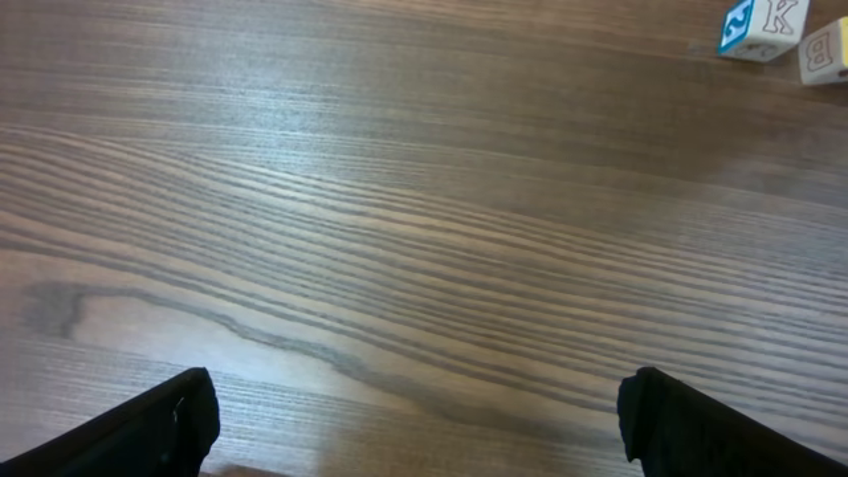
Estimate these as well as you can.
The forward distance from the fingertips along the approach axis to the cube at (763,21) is 0.210 meters.
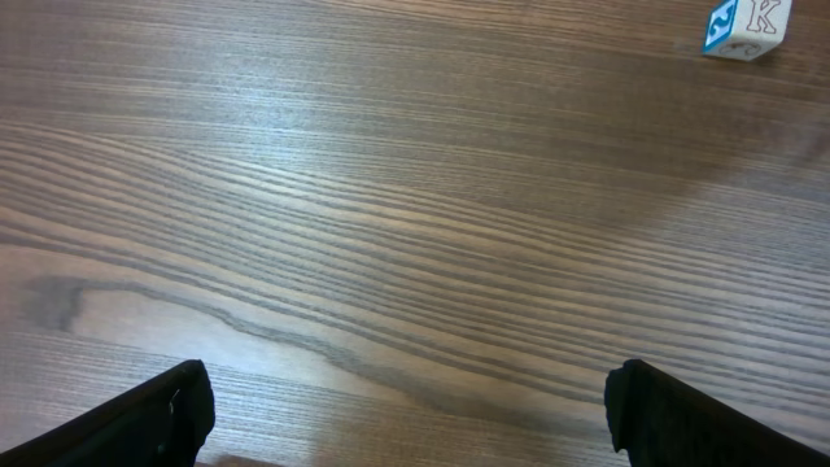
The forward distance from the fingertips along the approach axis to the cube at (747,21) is 0.210 meters.
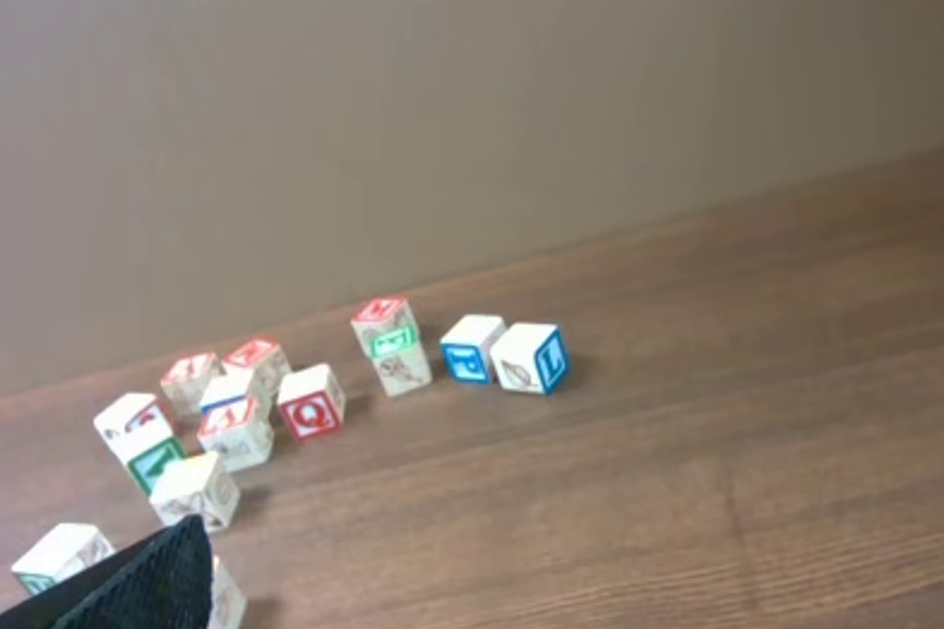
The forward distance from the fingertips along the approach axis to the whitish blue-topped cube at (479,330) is 0.355 meters.
